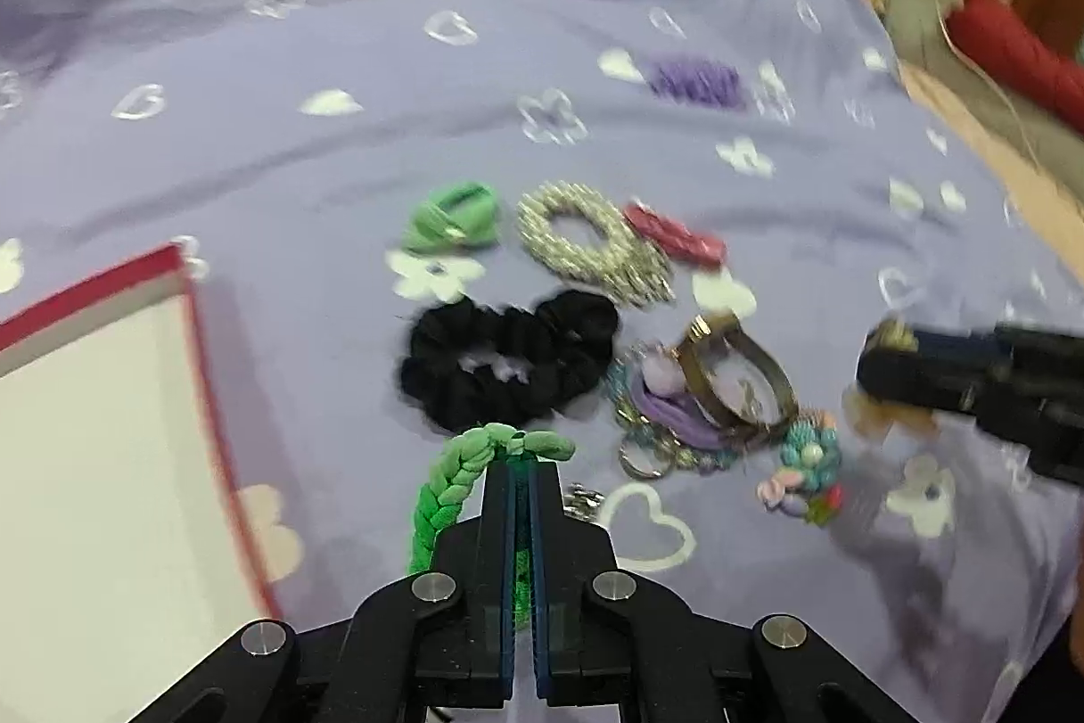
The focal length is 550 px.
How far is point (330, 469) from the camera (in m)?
0.191
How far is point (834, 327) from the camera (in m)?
0.267
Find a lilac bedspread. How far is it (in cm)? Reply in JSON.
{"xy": [242, 4], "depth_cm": 33.8}
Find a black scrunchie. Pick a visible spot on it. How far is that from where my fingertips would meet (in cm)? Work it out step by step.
Where the fingertips would meet: at (516, 482), depth: about 13.1 cm
Black scrunchie: at (565, 337), depth: about 22.1 cm
Ahead = object depth - fingertip depth = 22.1 - 13.1 = 9.0 cm
Right of the fingertips: about 1.9 cm
Down from the fingertips: about -3.6 cm
Total distance = sqrt(ahead^2 + right^2 + down^2) = sqrt(9.0^2 + 1.9^2 + (-3.6)^2) = 9.9 cm
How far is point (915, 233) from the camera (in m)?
0.342
